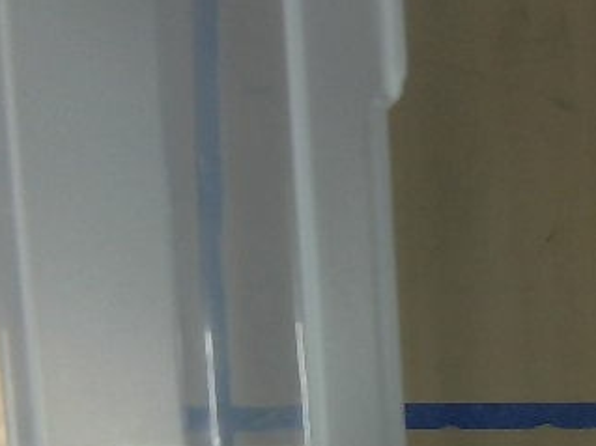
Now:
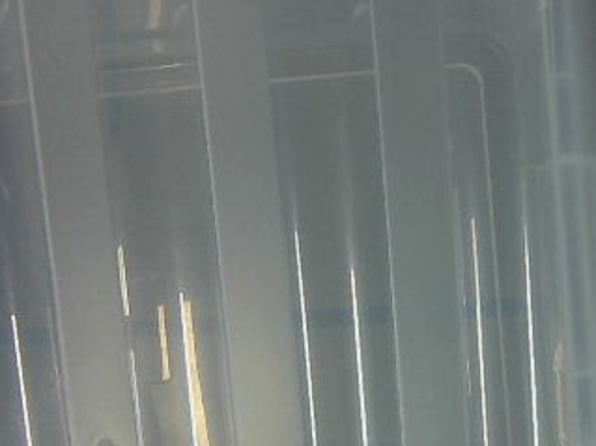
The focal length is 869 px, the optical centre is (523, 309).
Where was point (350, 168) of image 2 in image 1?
out of view
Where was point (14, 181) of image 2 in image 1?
out of view
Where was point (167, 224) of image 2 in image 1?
out of view
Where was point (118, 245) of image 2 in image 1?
out of view
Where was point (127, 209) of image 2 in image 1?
out of view
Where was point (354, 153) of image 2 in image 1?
out of view
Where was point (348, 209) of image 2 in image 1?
out of view
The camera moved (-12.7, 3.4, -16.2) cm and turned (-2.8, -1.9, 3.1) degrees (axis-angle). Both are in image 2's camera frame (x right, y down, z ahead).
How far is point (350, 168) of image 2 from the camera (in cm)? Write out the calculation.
Same point in image 1: out of view, so can't triangulate
Estimated depth ≈ 47.5 cm
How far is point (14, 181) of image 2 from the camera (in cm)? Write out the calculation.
Same point in image 1: out of view, so can't triangulate
Estimated depth ≈ 48.0 cm
